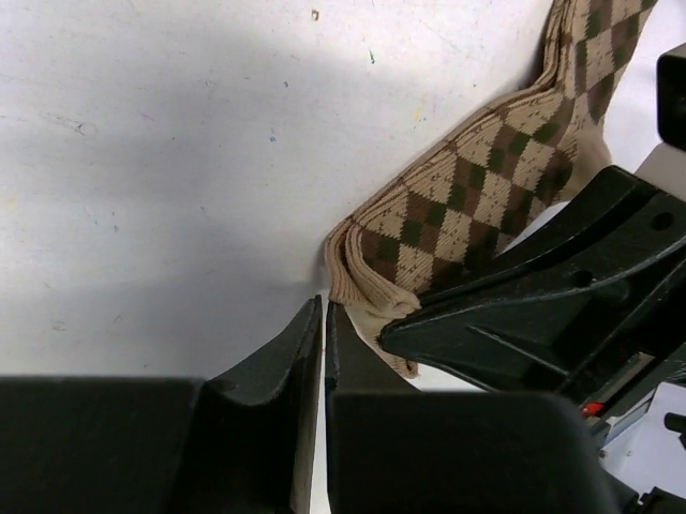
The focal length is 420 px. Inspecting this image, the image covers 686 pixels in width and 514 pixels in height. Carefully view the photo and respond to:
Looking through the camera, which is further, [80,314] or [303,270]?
[303,270]

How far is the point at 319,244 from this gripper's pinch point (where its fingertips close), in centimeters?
2.6

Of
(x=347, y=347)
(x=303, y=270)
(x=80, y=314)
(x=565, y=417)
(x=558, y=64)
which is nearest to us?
(x=565, y=417)

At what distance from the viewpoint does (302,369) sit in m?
0.09

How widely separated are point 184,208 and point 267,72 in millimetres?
48

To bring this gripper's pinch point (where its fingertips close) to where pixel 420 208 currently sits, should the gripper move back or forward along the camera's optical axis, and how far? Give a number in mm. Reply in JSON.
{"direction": "forward", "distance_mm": 25}

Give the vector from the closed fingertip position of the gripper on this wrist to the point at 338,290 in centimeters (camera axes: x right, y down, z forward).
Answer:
(0.5, -0.6, 0.6)

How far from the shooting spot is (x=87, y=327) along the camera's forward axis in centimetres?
12.1

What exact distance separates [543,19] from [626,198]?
0.10m

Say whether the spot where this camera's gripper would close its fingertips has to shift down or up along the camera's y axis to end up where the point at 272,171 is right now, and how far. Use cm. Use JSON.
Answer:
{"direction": "up", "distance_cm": 4.7}

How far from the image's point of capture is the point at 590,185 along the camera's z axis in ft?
0.59

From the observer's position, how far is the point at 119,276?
0.399 ft

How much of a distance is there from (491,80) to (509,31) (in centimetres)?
2.2

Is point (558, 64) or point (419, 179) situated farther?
point (558, 64)

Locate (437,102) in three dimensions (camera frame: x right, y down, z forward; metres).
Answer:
(0.040, -0.065, 0.172)

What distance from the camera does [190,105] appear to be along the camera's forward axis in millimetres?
117

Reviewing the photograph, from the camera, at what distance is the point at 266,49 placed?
0.12 metres

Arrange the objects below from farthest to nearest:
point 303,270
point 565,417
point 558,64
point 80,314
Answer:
1. point 558,64
2. point 303,270
3. point 80,314
4. point 565,417

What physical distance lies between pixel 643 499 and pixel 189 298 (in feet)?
1.54

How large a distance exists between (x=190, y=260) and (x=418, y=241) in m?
0.09

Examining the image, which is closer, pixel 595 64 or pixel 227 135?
pixel 227 135

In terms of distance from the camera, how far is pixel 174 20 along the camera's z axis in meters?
0.11

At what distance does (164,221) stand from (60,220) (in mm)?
26

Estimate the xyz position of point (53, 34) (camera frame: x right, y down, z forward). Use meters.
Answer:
(-0.066, -0.052, 0.095)

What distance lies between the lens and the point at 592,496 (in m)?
0.03

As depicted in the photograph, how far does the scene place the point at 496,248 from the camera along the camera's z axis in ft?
0.69

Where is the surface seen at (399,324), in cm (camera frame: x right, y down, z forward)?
(2.3, 2.7, 17.1)
